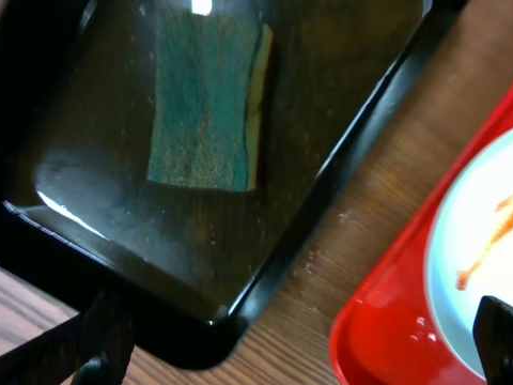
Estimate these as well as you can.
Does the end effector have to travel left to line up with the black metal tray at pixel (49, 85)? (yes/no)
yes
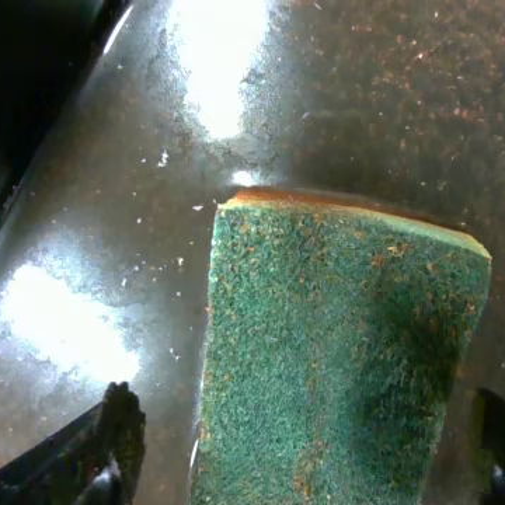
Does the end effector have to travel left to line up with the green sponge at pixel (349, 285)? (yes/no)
no
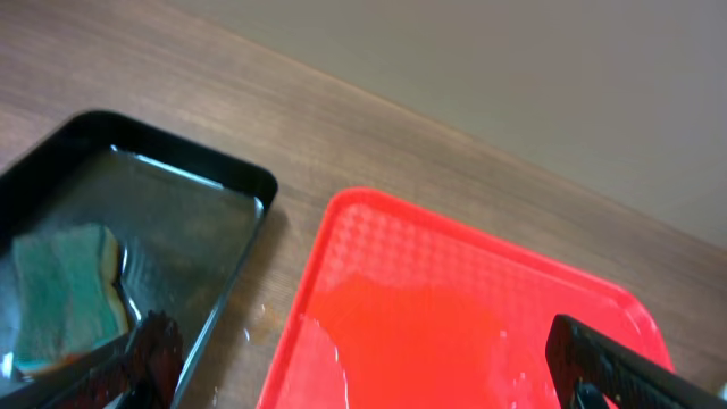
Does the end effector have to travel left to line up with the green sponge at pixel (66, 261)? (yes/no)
yes
